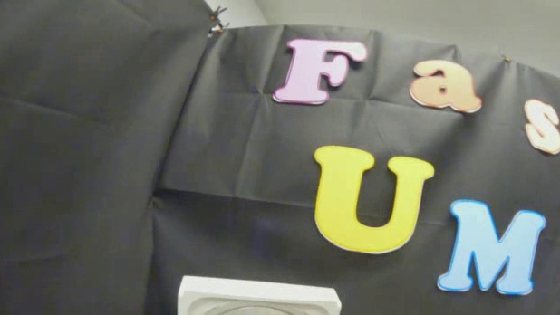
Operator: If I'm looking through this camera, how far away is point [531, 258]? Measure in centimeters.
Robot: 61 cm.
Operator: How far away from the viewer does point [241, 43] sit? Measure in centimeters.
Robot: 121 cm.
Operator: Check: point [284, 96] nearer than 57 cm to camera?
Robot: No.
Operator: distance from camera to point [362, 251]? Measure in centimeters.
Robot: 77 cm.
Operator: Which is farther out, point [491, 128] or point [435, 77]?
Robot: Point [435, 77].
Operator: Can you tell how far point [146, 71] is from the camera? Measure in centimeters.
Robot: 90 cm.
